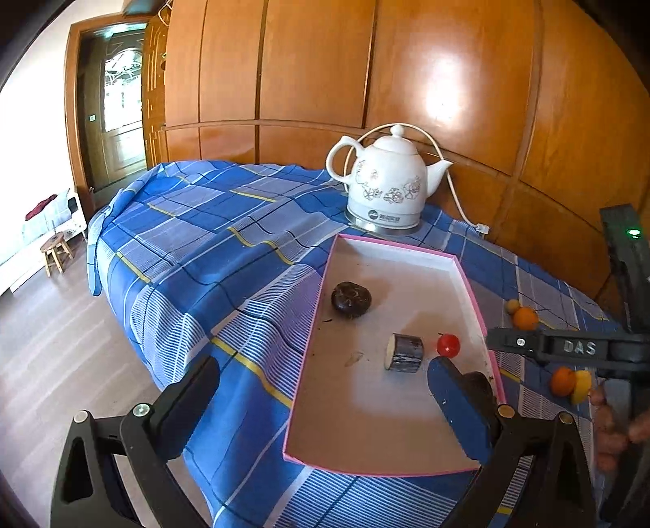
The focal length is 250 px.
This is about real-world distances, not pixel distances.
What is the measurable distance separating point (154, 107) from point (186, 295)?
2464 millimetres

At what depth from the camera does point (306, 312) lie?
0.273 m

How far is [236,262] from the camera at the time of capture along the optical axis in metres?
0.308

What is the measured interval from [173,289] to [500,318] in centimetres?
45.2

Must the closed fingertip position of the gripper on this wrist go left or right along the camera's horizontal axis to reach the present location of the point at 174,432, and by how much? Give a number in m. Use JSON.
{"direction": "left", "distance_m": 0.049}

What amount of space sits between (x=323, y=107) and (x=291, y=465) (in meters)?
0.743

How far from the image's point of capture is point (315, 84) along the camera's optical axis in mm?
525

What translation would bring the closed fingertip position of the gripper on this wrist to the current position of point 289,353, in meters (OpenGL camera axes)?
(-0.032, -0.033, -0.103)

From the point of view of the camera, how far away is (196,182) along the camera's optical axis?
624 mm

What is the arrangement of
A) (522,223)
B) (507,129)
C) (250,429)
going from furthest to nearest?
1. (522,223)
2. (507,129)
3. (250,429)

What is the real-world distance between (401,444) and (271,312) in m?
0.177

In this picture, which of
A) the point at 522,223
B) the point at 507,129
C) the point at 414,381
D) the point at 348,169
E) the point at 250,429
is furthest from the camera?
the point at 348,169

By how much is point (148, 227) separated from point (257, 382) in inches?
16.91

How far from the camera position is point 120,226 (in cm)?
42.4

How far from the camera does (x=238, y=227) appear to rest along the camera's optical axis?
1.288 feet

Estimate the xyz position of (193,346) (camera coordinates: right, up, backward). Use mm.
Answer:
(-129, -62, -218)

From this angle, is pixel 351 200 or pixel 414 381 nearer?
pixel 414 381

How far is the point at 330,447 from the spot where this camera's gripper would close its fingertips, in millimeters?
100

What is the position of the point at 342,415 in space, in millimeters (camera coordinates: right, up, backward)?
(16, -110, -188)

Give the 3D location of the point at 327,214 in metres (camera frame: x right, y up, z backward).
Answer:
(0.007, 0.133, -0.472)

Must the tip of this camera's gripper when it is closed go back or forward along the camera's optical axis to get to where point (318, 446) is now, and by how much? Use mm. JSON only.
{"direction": "forward", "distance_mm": 35}

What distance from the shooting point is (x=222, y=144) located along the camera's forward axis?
0.820m

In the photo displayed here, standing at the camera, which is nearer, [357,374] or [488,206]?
[357,374]

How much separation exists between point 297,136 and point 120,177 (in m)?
3.592

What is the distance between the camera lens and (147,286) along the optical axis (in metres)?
0.281

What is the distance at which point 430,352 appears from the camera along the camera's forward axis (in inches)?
9.54
